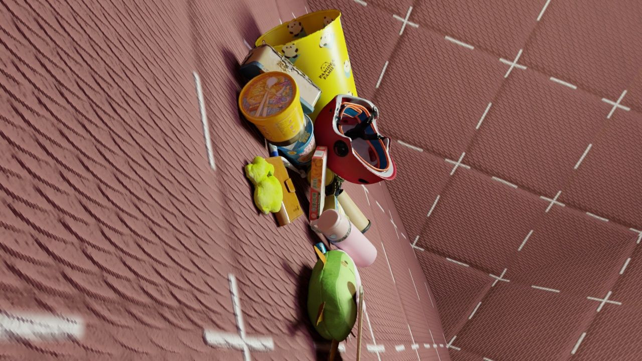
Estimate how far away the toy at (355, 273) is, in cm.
104.0
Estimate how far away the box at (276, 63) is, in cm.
98.0
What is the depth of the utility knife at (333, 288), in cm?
99.9
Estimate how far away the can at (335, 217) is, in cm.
115.8
